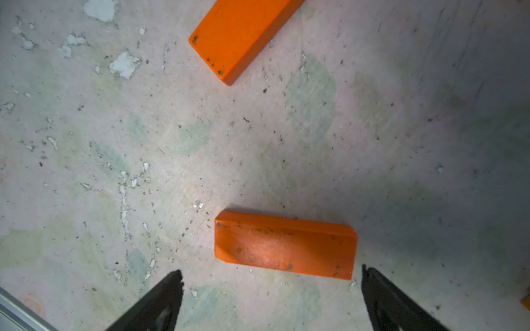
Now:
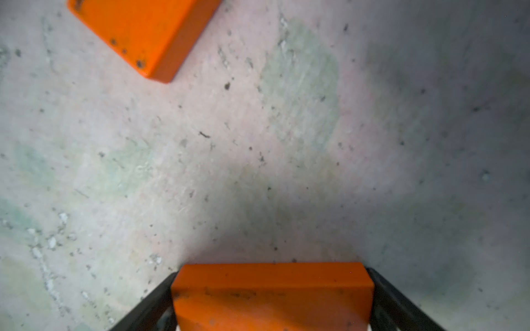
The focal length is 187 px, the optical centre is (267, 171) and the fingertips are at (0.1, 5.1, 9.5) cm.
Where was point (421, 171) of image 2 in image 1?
[392, 160]
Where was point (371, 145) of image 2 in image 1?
[355, 137]
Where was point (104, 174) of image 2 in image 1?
[178, 139]
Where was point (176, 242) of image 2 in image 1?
[215, 192]
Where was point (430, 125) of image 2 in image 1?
[397, 128]
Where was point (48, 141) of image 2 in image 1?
[150, 114]
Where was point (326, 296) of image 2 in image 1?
[322, 240]
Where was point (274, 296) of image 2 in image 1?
[285, 234]
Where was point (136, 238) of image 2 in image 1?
[189, 186]
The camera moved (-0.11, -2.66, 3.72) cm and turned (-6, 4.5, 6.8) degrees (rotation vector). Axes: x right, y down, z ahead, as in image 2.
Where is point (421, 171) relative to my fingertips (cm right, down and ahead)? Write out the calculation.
In image 1: (392, 160)
Lens distortion: small
Without the rotation = (392, 160) rotated by (6, -4.5, -6.8) degrees = (370, 128)
Parallax in x = 370 - 421 = -51 px
Pixels from centre = 370 - 267 = 103 px
Depth = (focal length * move right - pixels from centre * move ahead) / parallax = (187 * (-0.11) - 103 * 3.72) / (-51) = (-20.57 - 383.16) / (-51) = -403.73 / (-51) = 7.9 cm
Right of the camera = (x - centre x) * depth / focal length = (421 - 267) * 7.9 / 187 = 6.5 cm
Down from the camera = (y - centre y) * depth / focal length = (171 - 171) * 7.9 / 187 = 0.0 cm
Offset = (right, down, depth) - fingertips = (6.5, 0.0, 7.9) - (0.1, 5.1, 9.5) = (6.4, -5.1, -1.6) cm
Between the fingers? no
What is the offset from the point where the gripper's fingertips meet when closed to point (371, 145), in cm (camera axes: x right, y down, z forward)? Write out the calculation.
In image 1: (355, 137)
Lens distortion: small
Without the rotation = (355, 137) rotated by (6, -4.5, -6.8) degrees = (334, 108)
Parallax in x = 334 - 371 = -37 px
Pixels from centre = 334 - 267 = 67 px
Depth = (focal length * move right - pixels from centre * move ahead) / parallax = (187 * (-0.11) - 67 * 3.72) / (-37) = (-20.57 - 249.24) / (-37) = -269.81 / (-37) = 7.3 cm
Right of the camera = (x - centre x) * depth / focal length = (371 - 267) * 7.3 / 187 = 4.1 cm
Down from the camera = (y - centre y) * depth / focal length = (145 - 171) * 7.3 / 187 = -1.0 cm
Offset = (right, down, depth) - fingertips = (4.1, -1.0, 7.3) - (0.1, 5.1, 9.5) = (4.0, -6.1, -2.2) cm
Between the fingers? no
